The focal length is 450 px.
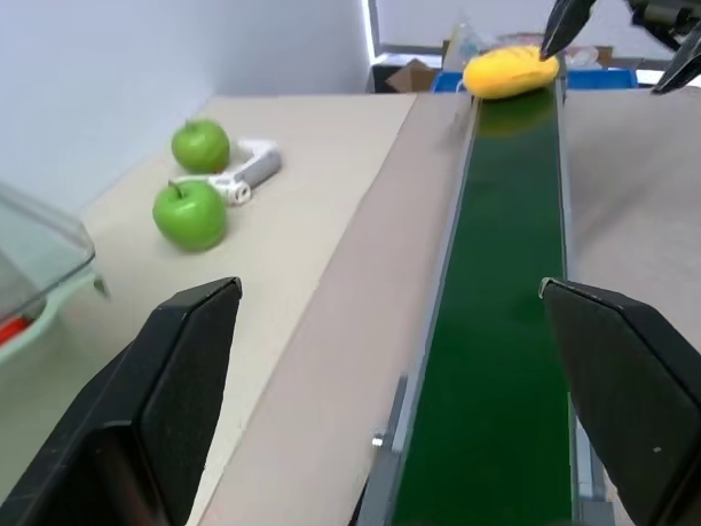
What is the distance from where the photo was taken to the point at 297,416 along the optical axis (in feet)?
1.074

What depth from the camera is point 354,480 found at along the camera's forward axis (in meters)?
0.284

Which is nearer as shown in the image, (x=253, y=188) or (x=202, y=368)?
(x=202, y=368)

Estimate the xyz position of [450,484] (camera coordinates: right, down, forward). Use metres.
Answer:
(0.048, 0.107, 0.216)

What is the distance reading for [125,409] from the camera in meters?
0.059

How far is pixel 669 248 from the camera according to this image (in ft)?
1.249

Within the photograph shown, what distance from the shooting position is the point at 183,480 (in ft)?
0.232

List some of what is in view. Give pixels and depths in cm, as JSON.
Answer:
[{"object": "toy", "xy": [511, 72], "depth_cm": 50.7}]

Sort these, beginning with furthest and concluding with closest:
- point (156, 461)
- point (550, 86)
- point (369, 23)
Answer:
1. point (369, 23)
2. point (550, 86)
3. point (156, 461)

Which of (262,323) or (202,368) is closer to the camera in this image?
(202,368)

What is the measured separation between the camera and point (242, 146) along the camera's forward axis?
581 millimetres

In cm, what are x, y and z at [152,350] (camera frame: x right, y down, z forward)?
(-3.0, 1.3, 6.8)

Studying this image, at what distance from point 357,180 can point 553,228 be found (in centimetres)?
26.8

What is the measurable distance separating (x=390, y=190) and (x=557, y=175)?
18.7 centimetres

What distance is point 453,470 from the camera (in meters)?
0.220

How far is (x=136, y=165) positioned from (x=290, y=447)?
461 millimetres

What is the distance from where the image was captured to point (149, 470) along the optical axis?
6.1 centimetres

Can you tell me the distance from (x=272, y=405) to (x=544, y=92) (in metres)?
0.435
